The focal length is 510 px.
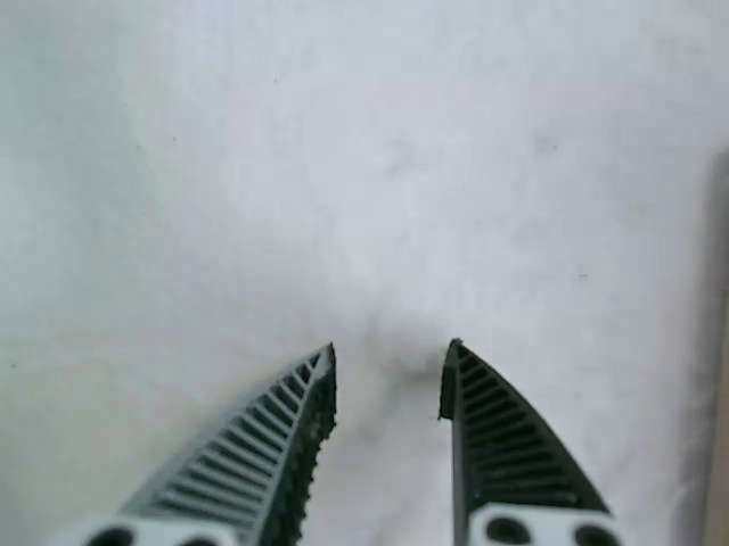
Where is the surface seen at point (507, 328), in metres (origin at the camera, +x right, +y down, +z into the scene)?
(0.035, 0.013, 0.125)

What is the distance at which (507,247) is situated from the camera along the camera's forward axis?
125 millimetres

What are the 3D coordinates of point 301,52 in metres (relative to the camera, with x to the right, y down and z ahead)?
(-0.016, -0.055, 0.128)

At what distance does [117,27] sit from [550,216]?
11.8 centimetres

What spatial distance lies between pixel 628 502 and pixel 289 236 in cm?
10.4

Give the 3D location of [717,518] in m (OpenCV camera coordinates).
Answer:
(0.082, 0.057, 0.119)

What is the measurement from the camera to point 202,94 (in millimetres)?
129

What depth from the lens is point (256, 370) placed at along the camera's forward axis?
0.421 feet

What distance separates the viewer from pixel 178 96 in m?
0.129

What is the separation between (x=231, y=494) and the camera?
0.082 metres

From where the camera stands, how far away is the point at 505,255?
125mm

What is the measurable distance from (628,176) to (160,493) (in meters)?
0.119

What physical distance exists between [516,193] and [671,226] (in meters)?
0.037

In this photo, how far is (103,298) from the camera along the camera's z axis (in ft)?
0.427

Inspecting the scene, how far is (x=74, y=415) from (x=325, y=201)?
0.083 m

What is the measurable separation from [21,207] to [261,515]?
10.4 cm

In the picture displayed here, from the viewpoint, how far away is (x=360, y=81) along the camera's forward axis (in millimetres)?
127

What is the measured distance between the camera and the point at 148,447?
13.0cm
